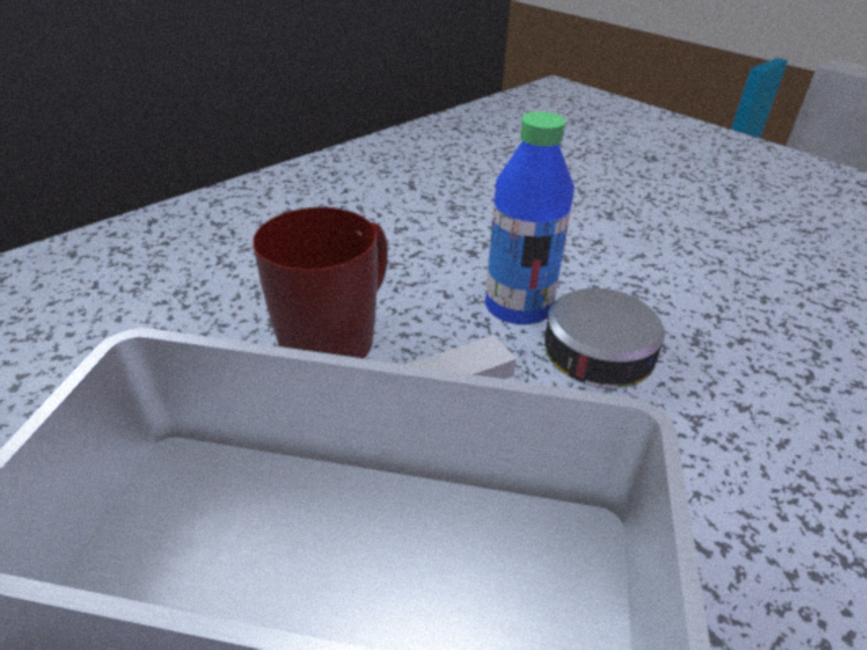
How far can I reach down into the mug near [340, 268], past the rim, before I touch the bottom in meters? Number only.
0.09

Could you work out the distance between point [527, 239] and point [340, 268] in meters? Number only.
0.14

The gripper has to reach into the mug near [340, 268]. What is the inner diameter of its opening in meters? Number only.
0.08

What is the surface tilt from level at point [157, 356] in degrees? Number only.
90

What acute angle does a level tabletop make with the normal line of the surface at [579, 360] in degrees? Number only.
0

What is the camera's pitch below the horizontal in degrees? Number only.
39

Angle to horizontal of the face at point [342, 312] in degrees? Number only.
87

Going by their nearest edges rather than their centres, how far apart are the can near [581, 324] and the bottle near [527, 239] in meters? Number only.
0.01

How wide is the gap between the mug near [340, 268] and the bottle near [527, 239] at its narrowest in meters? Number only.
0.08

